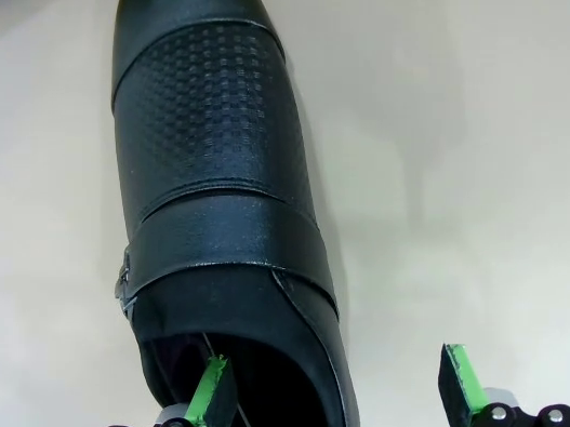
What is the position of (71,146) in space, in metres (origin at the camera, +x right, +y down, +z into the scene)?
(-0.123, -0.040, 0.202)

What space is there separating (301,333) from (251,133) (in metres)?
0.066

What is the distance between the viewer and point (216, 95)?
130mm

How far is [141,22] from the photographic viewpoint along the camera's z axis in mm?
146

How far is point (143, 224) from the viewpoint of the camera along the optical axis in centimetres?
12.1

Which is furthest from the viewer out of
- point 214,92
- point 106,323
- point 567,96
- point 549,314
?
point 106,323

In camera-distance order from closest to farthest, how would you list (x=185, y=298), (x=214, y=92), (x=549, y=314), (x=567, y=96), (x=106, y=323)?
1. (x=185, y=298)
2. (x=214, y=92)
3. (x=567, y=96)
4. (x=549, y=314)
5. (x=106, y=323)

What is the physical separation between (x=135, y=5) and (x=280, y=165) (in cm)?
10.2

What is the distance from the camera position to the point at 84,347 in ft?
0.743

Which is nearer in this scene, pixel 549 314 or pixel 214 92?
pixel 214 92

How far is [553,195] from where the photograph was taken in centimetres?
17.9

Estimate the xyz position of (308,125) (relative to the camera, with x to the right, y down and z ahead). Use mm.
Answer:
(11, -43, 187)

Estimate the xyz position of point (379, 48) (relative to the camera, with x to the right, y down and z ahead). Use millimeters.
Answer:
(45, -81, 176)

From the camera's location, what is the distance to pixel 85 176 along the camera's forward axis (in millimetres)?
204

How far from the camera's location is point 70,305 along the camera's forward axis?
0.221 metres

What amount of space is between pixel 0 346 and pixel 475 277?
13.40 inches

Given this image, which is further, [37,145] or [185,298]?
[37,145]

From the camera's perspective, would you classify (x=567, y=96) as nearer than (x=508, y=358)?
Yes

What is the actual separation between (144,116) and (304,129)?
0.259ft

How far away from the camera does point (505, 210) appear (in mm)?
183

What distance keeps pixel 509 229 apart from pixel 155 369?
181mm

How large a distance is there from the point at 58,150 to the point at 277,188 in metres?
0.156

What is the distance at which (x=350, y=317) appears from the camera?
0.202 metres
